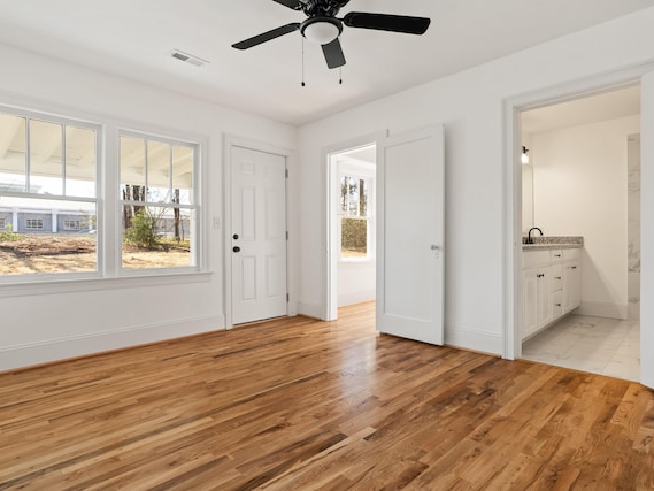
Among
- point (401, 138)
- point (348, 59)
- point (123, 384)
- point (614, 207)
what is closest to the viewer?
point (123, 384)

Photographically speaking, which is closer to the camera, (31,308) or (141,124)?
(31,308)

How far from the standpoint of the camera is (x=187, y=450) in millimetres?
1864

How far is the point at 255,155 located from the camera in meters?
4.80

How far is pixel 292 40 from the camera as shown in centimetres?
297

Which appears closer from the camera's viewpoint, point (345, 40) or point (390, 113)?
point (345, 40)

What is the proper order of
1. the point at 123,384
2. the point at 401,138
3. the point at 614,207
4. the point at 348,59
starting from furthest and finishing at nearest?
the point at 614,207 > the point at 401,138 > the point at 348,59 > the point at 123,384

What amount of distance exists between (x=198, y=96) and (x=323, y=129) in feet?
5.20

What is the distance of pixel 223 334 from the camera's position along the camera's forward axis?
166 inches

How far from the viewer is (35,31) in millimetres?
2803

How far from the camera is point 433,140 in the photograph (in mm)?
3664

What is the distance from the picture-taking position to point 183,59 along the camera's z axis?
3.26 meters

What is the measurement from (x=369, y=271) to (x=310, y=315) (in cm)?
175

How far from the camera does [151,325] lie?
381 cm

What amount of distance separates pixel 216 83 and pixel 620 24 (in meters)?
3.35

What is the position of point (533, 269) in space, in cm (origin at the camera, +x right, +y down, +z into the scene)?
(200, 23, 371)

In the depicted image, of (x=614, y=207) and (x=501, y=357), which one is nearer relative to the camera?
(x=501, y=357)

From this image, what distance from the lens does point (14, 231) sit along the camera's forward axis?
315cm

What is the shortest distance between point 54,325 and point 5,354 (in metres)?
0.38

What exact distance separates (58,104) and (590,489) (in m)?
4.44

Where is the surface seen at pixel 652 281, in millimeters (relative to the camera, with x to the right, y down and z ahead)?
(2155, 236, 2561)

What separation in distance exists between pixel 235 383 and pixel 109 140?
8.49 ft

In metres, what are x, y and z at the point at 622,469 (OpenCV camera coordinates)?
(1.32, 1.00, 1.72)
